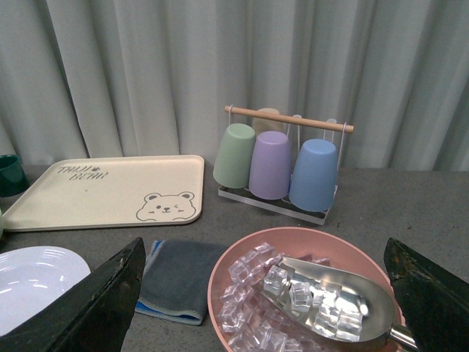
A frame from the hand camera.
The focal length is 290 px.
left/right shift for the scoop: 12.5 centimeters to the right
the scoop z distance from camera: 30.3 centimeters
